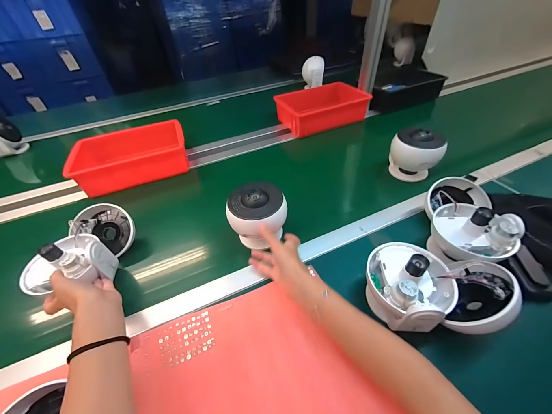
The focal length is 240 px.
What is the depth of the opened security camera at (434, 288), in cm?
34.8
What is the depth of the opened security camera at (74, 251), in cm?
44.3
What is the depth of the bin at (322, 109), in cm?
87.6
